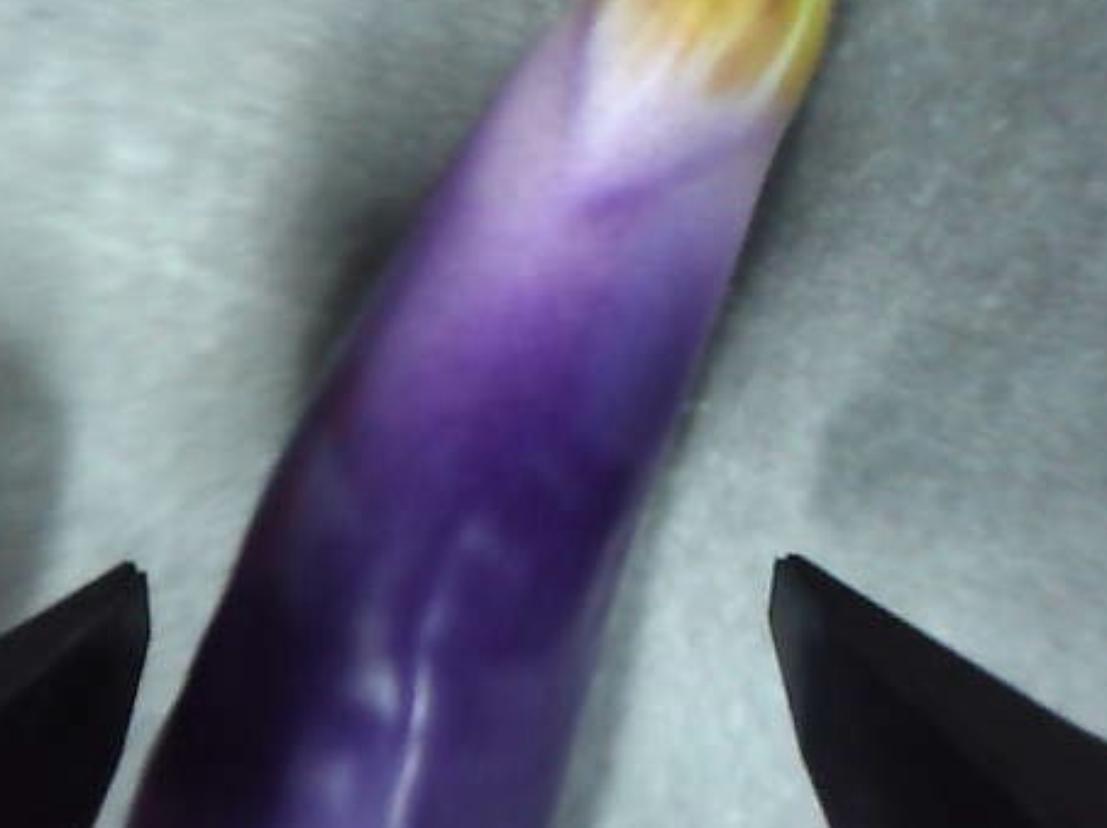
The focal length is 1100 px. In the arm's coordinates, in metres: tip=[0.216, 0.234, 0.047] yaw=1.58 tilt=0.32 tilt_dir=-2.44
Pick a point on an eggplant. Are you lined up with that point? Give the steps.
Eggplant: pixel (355, 763)
Spot straight below the gripper: (468, 596)
Offset right in the picture ~ -0.004 m
Offset up in the picture ~ -0.003 m
Picture right, in the arm's axes = (cos(yaw), sin(yaw)) = (cos(1.58), sin(1.58)) = (-0.009, 1.000)
Picture up, in the arm's axes = (-sin(yaw), cos(yaw)) = (-1.000, -0.009)
Move = offset right * picture right + offset up * picture up = -0.004 * (-0.009, 1.000) + (-0.003) * (-1.000, -0.009) = (0.003, -0.004) m
New position = tip + move = (0.216, 0.234) + (0.003, -0.004) = (0.219, 0.230) m
Distance to move = sqrt(0.003**2 + (-0.004)**2) = 0.005 m
Lined up (within 0.02 m)? 0.005 < 0.02, so yes
